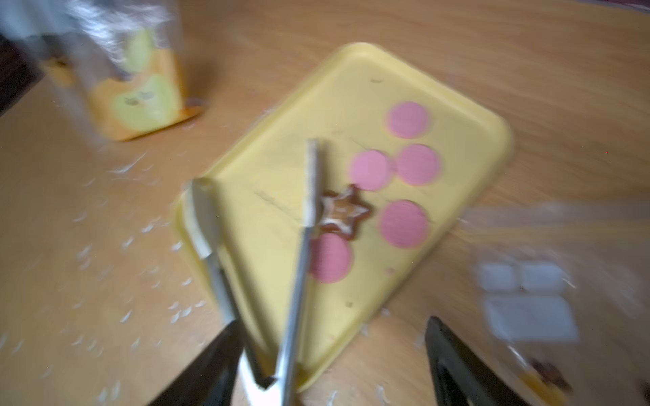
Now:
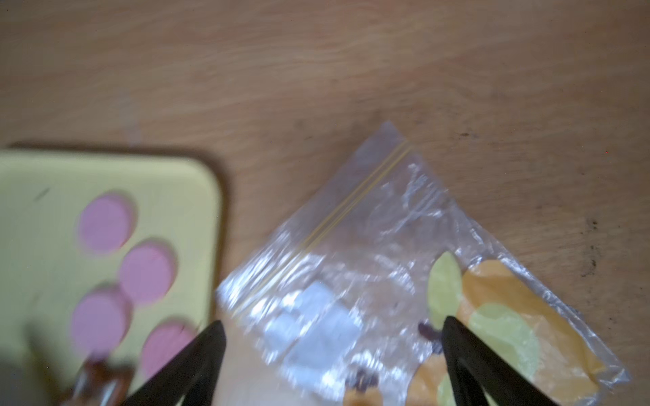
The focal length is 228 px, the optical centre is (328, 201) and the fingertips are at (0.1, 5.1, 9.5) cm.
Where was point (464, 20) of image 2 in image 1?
out of view
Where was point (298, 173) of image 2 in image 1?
[573, 178]
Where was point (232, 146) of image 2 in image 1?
[525, 128]
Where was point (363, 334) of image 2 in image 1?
[573, 341]
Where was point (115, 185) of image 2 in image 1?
[424, 103]
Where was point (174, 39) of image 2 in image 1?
[517, 40]
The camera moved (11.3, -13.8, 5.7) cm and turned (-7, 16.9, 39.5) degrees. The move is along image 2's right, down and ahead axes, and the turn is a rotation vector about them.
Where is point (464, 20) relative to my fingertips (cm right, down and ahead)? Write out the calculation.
In image 1: out of view, so can't triangulate
Depth ≈ 19.6 cm
Right of the camera ≈ 11.7 cm
Down from the camera ≈ -14.5 cm
From the fingertips = (right, down, depth) - fingertips = (11.7, -14.5, 19.6) - (0.1, 5.1, 9.5) = (11.6, -19.6, 10.1) cm
Between the fingers? no
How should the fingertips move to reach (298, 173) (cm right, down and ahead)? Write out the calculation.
In image 1: (573, 178)
Lens distortion: small
With the camera's turn undone = (573, 178) rotated by (7, -16.9, -39.5) degrees = (409, 49)
Shift in y = 49 - 173 = -124 px
Pixels from centre = 49 - 201 = -152 px
Depth = (focal length · move down - pixels from centre · move ahead) / shift = (228 · (-13.8) - (-152) · 5.7) / (-124) = (-3146.4 - (-866.4)) / (-124) = -2280 / (-124) = 18.4 cm
Right of the camera ≈ -2.5 cm
Down from the camera ≈ -2.1 cm
From the fingertips = (right, down, depth) - fingertips = (-2.5, -2.1, 18.4) - (0.1, 5.1, 9.5) = (-2.6, -7.2, 8.9) cm
Between the fingers? no
